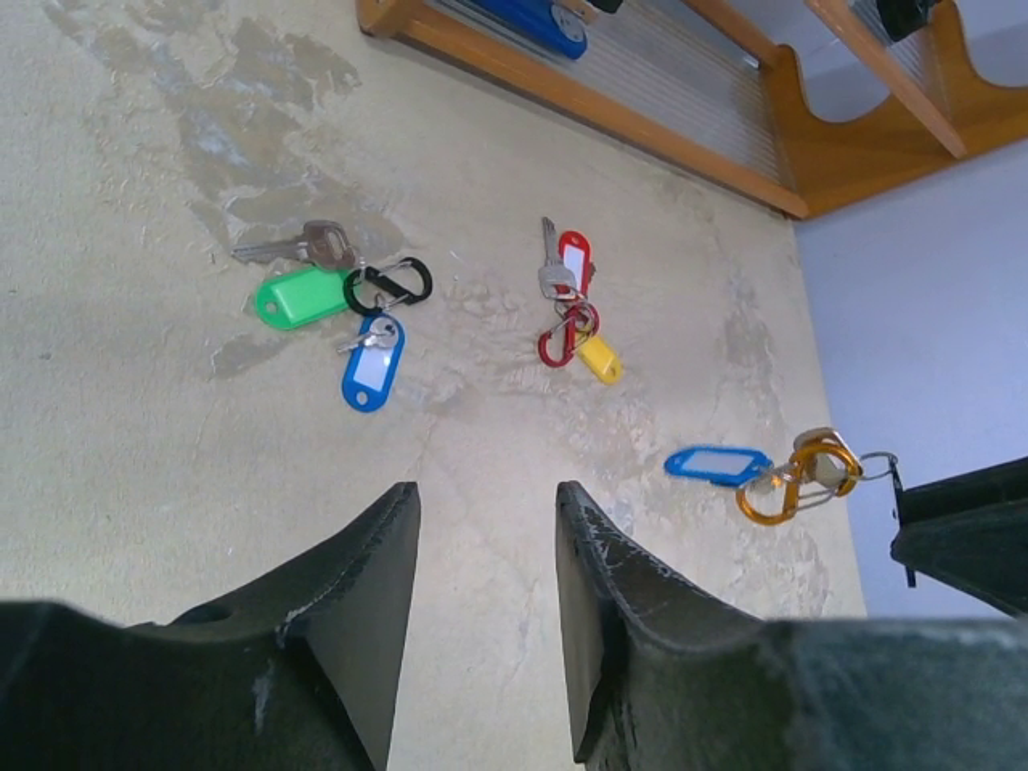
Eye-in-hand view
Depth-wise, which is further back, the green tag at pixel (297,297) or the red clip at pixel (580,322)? red clip
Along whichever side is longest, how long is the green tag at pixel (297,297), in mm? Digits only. 39
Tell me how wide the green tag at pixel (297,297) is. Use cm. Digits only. 2.2
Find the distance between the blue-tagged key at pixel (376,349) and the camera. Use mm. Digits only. 286
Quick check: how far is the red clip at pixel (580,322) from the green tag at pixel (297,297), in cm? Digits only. 17.9
